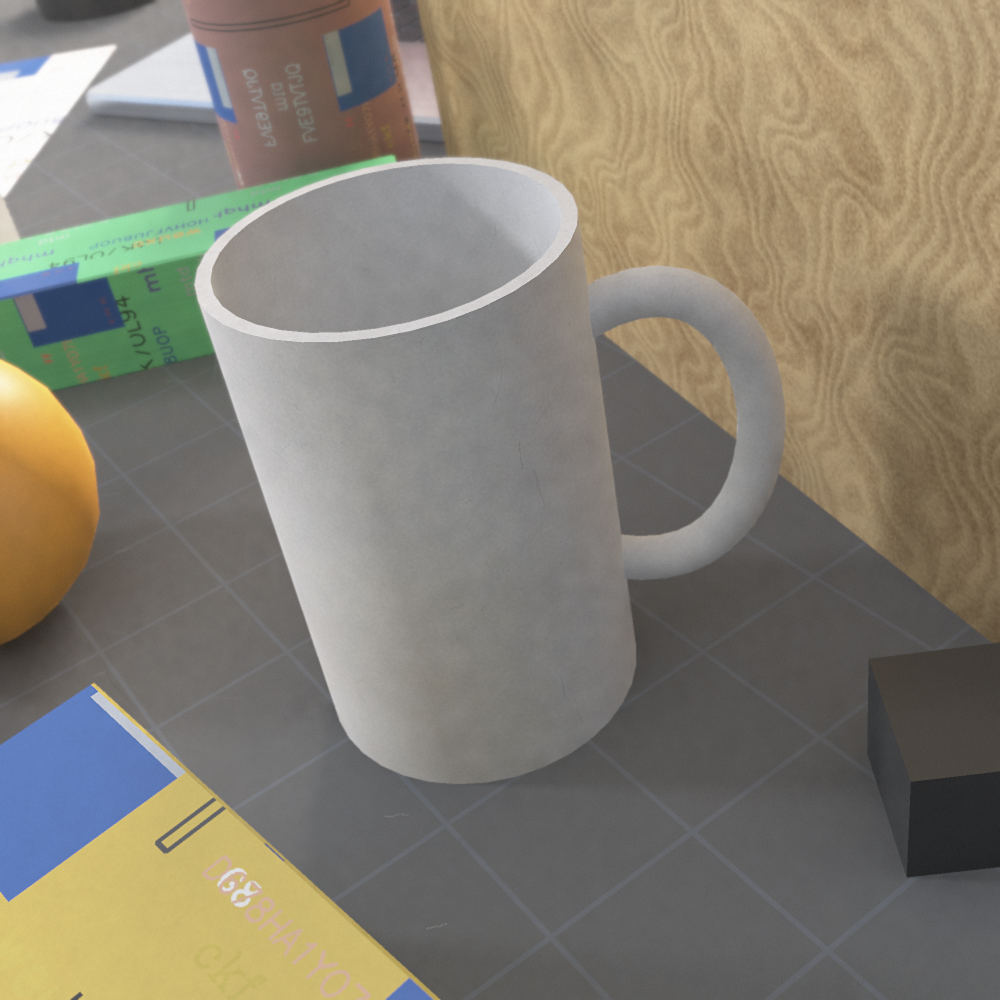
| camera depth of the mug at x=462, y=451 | 0.23m |
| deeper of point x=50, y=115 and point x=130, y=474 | Point x=50, y=115 |
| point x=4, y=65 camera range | 0.78m |
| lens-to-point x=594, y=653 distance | 0.28m |
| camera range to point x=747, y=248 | 0.32m |
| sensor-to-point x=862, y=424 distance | 0.31m |
